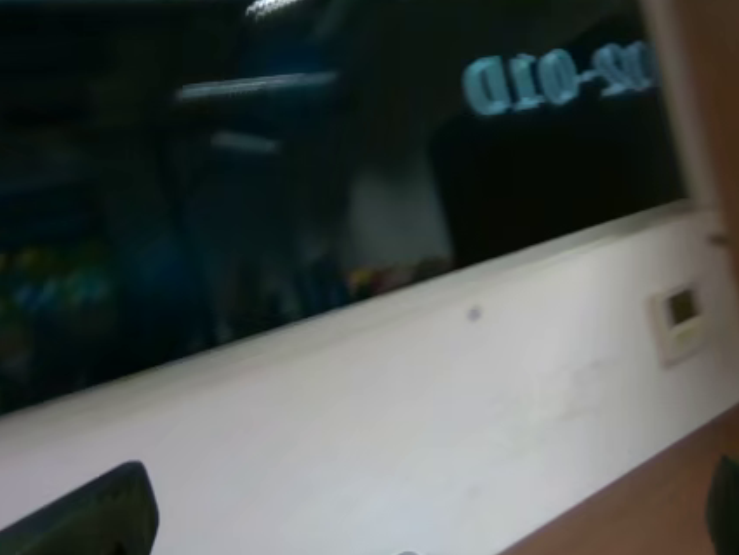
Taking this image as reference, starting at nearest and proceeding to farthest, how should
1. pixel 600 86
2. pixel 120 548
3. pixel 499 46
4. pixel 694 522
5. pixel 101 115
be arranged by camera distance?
1. pixel 120 548
2. pixel 101 115
3. pixel 694 522
4. pixel 499 46
5. pixel 600 86

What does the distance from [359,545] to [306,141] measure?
49.7 cm

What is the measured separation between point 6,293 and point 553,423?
688mm

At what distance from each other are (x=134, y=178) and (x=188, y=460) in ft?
1.005

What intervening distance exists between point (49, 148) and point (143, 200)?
0.095m

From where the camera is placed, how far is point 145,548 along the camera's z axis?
0.318 ft

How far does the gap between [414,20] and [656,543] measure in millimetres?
724

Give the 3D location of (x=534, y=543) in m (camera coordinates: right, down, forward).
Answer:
(0.220, 0.355, 0.721)

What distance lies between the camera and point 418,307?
73.8 centimetres

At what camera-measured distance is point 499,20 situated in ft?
2.565

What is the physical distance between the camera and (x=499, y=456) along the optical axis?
0.772 meters

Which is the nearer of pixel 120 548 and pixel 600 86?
pixel 120 548

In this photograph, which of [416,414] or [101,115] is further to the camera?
[416,414]

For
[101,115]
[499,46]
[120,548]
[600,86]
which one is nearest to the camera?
[120,548]

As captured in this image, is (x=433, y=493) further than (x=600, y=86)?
No

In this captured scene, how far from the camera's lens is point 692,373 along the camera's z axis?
909mm

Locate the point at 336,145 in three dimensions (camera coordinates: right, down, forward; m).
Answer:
(-0.037, -0.159, 0.695)

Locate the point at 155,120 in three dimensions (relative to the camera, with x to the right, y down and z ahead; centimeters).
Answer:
(-22.3, -16.5, 62.7)

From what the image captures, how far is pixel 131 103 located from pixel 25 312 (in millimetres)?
233

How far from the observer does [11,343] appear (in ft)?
1.900

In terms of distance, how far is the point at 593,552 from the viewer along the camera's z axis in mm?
663

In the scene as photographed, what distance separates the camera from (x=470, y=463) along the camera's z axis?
2.484 feet

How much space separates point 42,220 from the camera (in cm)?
58.9
